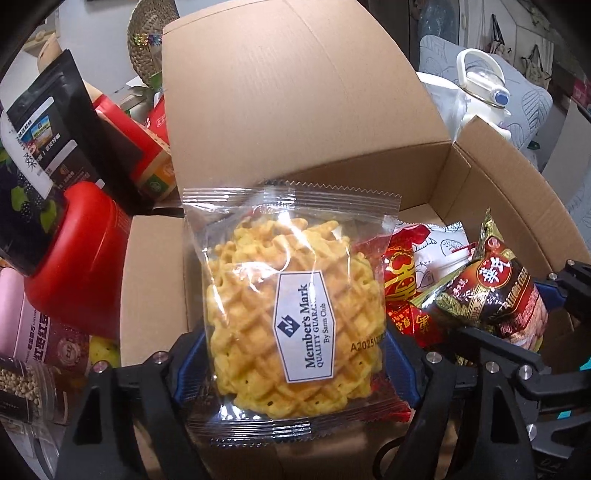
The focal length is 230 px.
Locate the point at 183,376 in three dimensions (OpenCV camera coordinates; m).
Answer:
(-0.038, 0.043, 0.061)

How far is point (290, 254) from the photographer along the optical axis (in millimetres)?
87

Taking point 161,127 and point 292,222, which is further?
point 161,127

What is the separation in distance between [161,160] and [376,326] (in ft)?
0.648

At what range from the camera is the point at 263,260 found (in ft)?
0.284

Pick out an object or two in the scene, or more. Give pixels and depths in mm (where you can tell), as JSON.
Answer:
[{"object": "yellow waffle biscuit", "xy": [281, 314], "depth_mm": 77}, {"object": "red container", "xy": [85, 259]}, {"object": "black pouch", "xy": [48, 140]}]

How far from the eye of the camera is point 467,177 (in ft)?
0.485

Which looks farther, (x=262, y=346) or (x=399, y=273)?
(x=399, y=273)

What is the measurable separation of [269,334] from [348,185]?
0.129 m

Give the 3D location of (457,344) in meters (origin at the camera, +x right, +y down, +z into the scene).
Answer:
(0.080, 0.046, 0.082)

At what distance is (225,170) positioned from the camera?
14.0cm

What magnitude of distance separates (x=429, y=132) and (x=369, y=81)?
0.064 metres

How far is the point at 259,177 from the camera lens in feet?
0.463

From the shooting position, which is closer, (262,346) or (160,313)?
(262,346)

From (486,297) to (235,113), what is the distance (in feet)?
0.608

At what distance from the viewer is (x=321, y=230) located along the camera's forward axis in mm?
97

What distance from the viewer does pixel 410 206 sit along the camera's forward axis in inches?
8.38

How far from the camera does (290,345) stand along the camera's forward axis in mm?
73
